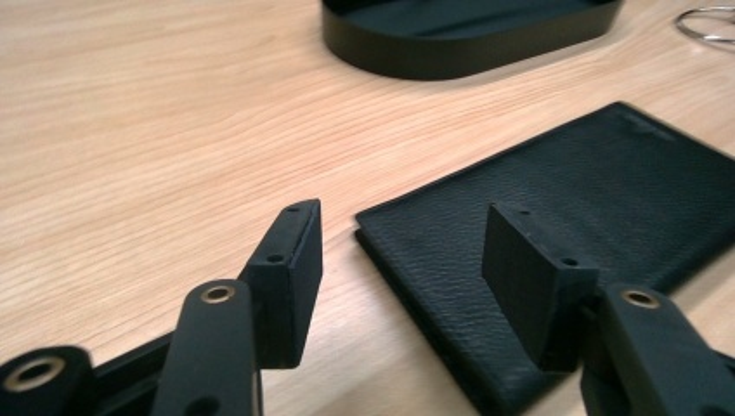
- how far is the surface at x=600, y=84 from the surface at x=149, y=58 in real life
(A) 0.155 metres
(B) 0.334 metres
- B
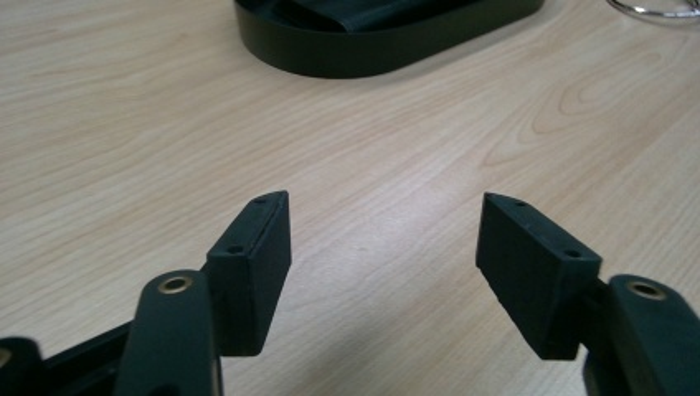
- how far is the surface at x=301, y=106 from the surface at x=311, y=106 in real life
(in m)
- 0.006 metres
